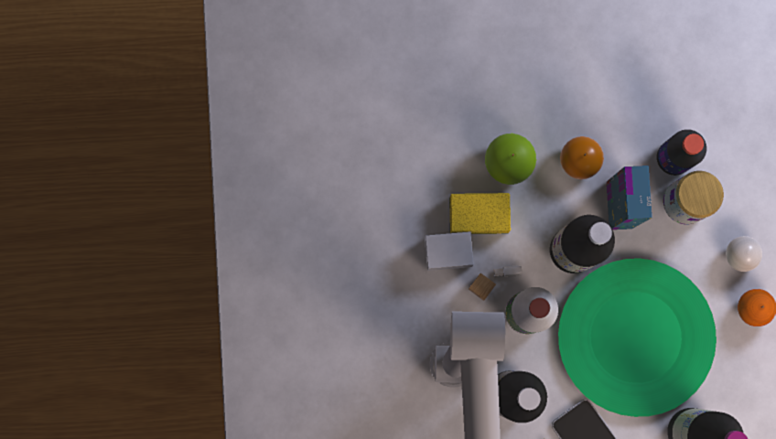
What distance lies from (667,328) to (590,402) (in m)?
0.17

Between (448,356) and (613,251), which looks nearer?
(448,356)

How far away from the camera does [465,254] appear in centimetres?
222.1

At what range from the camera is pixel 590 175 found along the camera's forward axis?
2237 mm

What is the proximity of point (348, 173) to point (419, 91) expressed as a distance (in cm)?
17.9

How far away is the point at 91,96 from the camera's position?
3.12m

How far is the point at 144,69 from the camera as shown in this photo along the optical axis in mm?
3128

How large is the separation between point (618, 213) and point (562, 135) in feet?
0.60

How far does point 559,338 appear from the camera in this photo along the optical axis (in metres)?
2.24

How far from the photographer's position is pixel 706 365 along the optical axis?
2237mm

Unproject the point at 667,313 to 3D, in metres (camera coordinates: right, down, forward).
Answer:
(0.449, 0.151, 2.256)

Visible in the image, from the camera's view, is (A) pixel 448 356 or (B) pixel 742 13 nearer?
(A) pixel 448 356

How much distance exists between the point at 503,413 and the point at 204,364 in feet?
3.79

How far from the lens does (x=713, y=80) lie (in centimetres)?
229.8

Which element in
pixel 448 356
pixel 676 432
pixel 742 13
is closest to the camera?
pixel 448 356

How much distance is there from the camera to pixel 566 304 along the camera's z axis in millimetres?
2246

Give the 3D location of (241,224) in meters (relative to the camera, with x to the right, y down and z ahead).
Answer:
(-0.238, 0.008, 2.274)
